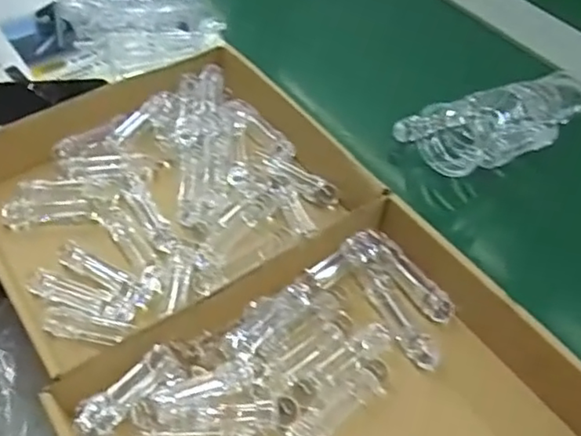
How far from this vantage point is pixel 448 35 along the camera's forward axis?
1050 mm

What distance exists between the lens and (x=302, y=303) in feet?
1.628

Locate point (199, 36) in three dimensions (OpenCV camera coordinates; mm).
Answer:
(-99, -197, 674)

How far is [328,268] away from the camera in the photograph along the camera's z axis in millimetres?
526

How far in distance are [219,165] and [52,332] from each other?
0.219 metres

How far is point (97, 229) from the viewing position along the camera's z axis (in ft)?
1.860

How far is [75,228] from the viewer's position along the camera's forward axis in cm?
57.1

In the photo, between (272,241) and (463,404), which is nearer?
(463,404)

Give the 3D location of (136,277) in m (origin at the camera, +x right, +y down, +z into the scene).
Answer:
(-0.129, 0.050, 0.517)

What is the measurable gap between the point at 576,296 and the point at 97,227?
32.67 inches

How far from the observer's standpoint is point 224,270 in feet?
1.733

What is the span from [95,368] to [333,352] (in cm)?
17.7

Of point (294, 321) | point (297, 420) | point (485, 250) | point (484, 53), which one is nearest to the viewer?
point (297, 420)

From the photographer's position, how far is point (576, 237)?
1.056m

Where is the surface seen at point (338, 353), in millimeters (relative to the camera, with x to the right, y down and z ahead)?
(36, 103, 481)

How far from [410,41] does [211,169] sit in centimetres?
68.1

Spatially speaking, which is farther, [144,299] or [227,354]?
[144,299]

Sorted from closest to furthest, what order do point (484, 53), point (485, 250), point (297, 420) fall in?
point (297, 420)
point (484, 53)
point (485, 250)

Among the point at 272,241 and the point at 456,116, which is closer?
the point at 272,241

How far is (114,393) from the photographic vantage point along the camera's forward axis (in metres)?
0.430

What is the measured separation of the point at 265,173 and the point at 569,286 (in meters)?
0.700

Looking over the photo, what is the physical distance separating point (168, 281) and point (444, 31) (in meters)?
0.740

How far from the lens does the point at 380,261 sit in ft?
1.758
